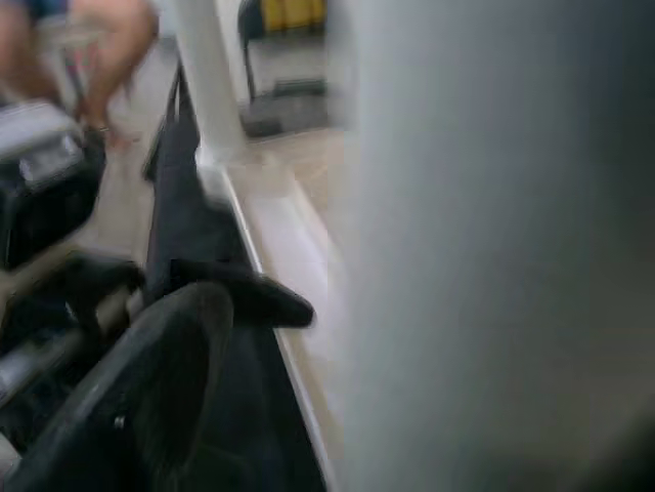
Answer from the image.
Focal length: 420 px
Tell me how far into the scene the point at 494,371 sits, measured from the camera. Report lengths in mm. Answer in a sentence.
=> It's about 59 mm away.
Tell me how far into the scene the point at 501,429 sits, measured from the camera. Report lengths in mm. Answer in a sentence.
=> It's about 63 mm away.
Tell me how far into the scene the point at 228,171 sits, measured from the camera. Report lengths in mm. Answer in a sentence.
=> It's about 405 mm away.
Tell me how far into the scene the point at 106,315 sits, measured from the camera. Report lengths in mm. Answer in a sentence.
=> It's about 151 mm away.
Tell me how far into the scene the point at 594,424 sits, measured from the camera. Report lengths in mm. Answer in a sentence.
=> It's about 62 mm away.
